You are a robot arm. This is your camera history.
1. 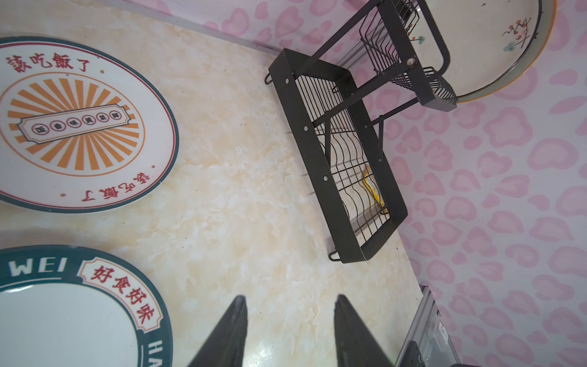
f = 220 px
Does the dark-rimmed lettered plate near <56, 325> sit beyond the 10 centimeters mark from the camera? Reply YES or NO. YES
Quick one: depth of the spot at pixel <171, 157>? Measured from the camera, the spot at pixel <171, 157> is 26.6 centimeters away.
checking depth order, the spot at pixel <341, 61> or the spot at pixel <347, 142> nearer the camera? Checking the spot at pixel <341, 61> against the spot at pixel <347, 142>, the one with less depth is the spot at pixel <347, 142>.
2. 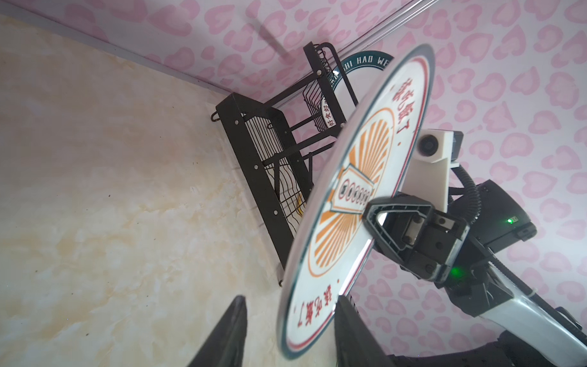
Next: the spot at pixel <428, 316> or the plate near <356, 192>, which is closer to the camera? Between the spot at pixel <428, 316> and the plate near <356, 192>, the lens is nearest to the plate near <356, 192>.
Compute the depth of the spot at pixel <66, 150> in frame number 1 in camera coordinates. The spot at pixel <66, 150> in frame number 1 has a depth from the camera of 21.2 centimeters.
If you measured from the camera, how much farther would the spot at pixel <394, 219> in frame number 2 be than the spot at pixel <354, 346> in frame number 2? Behind the spot at pixel <354, 346> in frame number 2, at a greater camera distance, sits the spot at pixel <394, 219> in frame number 2, by 16.6 centimeters.
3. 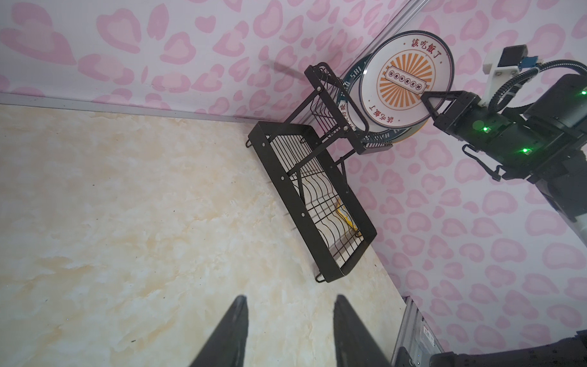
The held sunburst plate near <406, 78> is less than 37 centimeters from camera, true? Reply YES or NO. NO
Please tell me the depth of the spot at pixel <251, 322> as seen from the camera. The depth of the spot at pixel <251, 322> is 36.0 centimeters.
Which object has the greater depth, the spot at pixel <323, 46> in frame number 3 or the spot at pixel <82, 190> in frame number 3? Checking the spot at pixel <323, 46> in frame number 3 against the spot at pixel <82, 190> in frame number 3, the farther from the camera turns out to be the spot at pixel <323, 46> in frame number 3.
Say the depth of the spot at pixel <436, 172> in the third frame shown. The estimated depth of the spot at pixel <436, 172> in the third frame shown from the camera is 68.9 centimeters.
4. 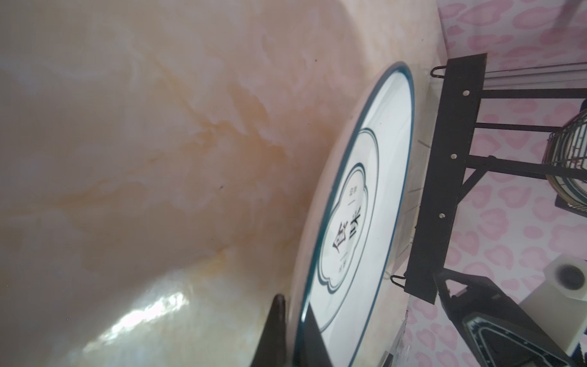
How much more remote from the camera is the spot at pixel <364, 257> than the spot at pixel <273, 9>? The spot at pixel <364, 257> is more remote from the camera than the spot at pixel <273, 9> by 10.0 centimeters.
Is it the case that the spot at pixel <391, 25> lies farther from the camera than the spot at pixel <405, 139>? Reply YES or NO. YES
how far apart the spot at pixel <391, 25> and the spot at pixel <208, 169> As the crow flies, the spot at pixel <391, 25> to the spot at pixel <208, 169> is 23.3 centimeters.
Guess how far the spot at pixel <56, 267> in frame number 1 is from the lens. The distance between the lens and the spot at pixel <56, 267> in frame number 1 is 17.8 centimeters.
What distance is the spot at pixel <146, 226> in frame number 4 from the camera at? Measured from the camera, the spot at pixel <146, 226> in frame number 4 is 7.9 centimeters away.
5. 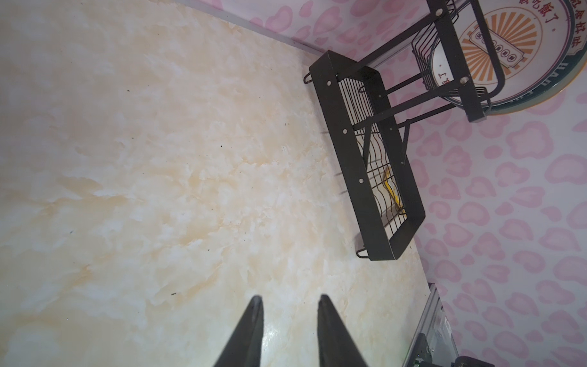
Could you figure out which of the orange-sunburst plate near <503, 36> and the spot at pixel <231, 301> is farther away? Of the orange-sunburst plate near <503, 36> and the spot at pixel <231, 301>, the more remote from the camera is the orange-sunburst plate near <503, 36>.
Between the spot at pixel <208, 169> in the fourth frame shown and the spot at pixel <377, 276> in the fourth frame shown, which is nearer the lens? In the comparison between the spot at pixel <377, 276> in the fourth frame shown and the spot at pixel <208, 169> in the fourth frame shown, the closer to the camera is the spot at pixel <208, 169> in the fourth frame shown.
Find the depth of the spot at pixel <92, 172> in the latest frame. The spot at pixel <92, 172> in the latest frame lies at roughly 19.4 centimeters from the camera.
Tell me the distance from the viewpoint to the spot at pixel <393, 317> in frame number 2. Measured from the camera, the spot at pixel <393, 317> in frame number 2 is 78.7 centimeters away.
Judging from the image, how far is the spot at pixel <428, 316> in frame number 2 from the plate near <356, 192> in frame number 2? The estimated distance from the plate near <356, 192> in frame number 2 to the spot at pixel <428, 316> in frame number 2 is 85.3 centimeters.
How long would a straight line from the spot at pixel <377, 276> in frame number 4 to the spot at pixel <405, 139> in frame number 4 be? Measured in 3D, the distance from the spot at pixel <377, 276> in frame number 4 to the spot at pixel <405, 139> in frame number 4 is 13.6 centimeters.
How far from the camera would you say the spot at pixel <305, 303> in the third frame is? From the lens, the spot at pixel <305, 303> in the third frame is about 45.4 centimeters away.
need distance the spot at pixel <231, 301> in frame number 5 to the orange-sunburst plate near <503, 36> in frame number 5 In the real scene, the spot at pixel <231, 301> in frame number 5 and the orange-sunburst plate near <503, 36> in frame number 5 are separated by 57.4 centimeters, point to point.
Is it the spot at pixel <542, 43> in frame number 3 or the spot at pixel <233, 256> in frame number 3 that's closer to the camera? Looking at the spot at pixel <542, 43> in frame number 3 and the spot at pixel <233, 256> in frame number 3, the camera sits closer to the spot at pixel <233, 256> in frame number 3.
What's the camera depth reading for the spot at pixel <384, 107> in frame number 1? The spot at pixel <384, 107> in frame number 1 lies at roughly 69.4 centimeters from the camera.
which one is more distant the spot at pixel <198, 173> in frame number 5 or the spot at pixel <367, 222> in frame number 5 In terms of distance to the camera, between the spot at pixel <198, 173> in frame number 5 and the spot at pixel <367, 222> in frame number 5 the larger belongs to the spot at pixel <367, 222> in frame number 5.
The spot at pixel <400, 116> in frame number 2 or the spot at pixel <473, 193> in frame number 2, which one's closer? Of the spot at pixel <473, 193> in frame number 2 and the spot at pixel <400, 116> in frame number 2, nearest the camera position is the spot at pixel <400, 116> in frame number 2.
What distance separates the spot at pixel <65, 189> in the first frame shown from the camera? The range from the camera to the spot at pixel <65, 189> in the first frame shown is 20.1 centimeters.
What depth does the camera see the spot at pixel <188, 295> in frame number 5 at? From the lens, the spot at pixel <188, 295> in frame number 5 is about 22.5 centimeters away.
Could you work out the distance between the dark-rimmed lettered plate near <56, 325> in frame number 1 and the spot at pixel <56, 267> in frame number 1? Straight-line distance, the dark-rimmed lettered plate near <56, 325> in frame number 1 to the spot at pixel <56, 267> in frame number 1: 4.5 centimeters.
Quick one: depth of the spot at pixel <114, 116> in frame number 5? The camera sees the spot at pixel <114, 116> in frame number 5 at a depth of 21.5 centimeters.
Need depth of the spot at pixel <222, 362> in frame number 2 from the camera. From where the picture was taken, the spot at pixel <222, 362> in frame number 2 is about 6.3 centimeters away.
